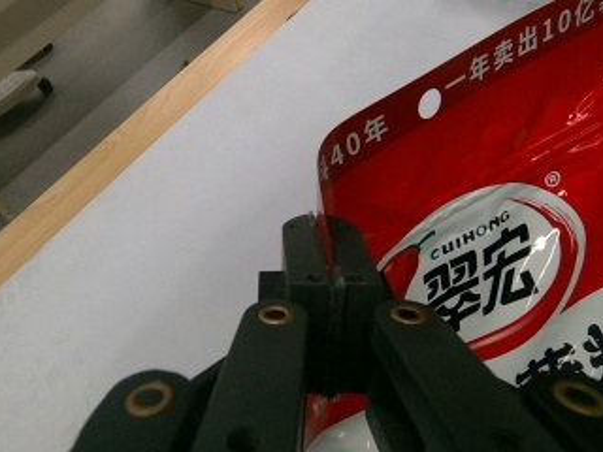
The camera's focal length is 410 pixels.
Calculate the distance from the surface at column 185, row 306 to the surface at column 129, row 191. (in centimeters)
13.4 cm
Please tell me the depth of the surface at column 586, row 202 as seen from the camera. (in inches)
5.9 in
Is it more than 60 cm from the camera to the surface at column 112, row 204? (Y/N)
N
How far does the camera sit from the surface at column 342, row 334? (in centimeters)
8.2 cm
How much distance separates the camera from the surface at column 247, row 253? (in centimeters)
29.8 cm
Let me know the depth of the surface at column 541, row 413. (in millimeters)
57 mm
